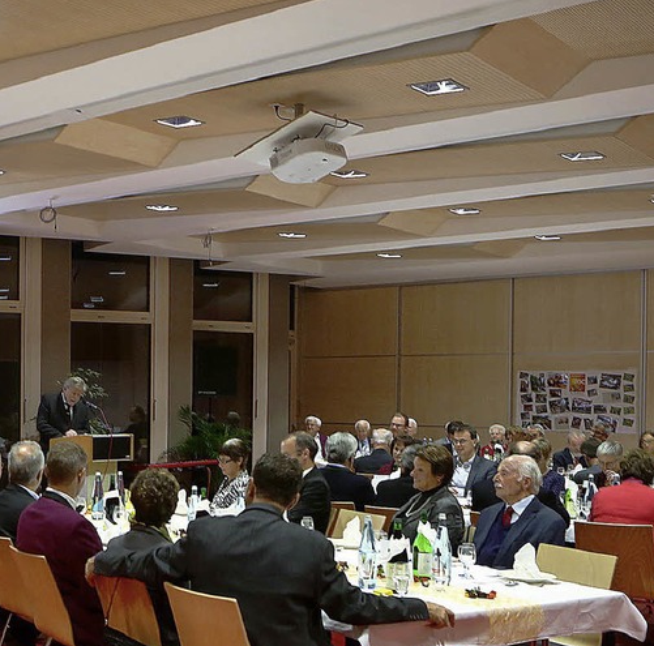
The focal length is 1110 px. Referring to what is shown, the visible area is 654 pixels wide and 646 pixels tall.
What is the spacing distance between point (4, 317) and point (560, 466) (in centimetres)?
680

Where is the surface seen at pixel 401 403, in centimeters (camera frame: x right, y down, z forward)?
(113, 123, 1697)

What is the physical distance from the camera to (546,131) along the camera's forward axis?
25.5ft

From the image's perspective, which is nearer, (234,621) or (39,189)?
(234,621)

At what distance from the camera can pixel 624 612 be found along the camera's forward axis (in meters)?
5.25

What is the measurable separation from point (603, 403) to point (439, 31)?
34.4ft

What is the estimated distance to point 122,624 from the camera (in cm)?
503

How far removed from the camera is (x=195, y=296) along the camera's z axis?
1576 cm

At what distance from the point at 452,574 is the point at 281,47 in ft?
8.89

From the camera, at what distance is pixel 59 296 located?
1393 centimetres

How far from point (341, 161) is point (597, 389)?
29.6 ft

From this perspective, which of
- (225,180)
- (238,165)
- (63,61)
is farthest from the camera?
(225,180)

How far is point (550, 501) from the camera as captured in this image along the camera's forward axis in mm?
7077

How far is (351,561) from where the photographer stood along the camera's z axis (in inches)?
231

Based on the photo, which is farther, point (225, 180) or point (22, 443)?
point (225, 180)

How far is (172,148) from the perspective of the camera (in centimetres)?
853

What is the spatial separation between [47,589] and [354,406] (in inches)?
484

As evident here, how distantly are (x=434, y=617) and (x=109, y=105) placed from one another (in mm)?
3546

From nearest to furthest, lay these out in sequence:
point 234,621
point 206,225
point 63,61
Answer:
1. point 234,621
2. point 63,61
3. point 206,225

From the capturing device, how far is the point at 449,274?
52.3ft

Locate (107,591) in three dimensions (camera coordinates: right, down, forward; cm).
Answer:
(-99, 122, 506)

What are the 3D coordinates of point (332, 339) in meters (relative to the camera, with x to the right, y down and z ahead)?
(0.08, 0.27, 17.88)

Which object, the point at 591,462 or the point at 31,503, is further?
the point at 591,462
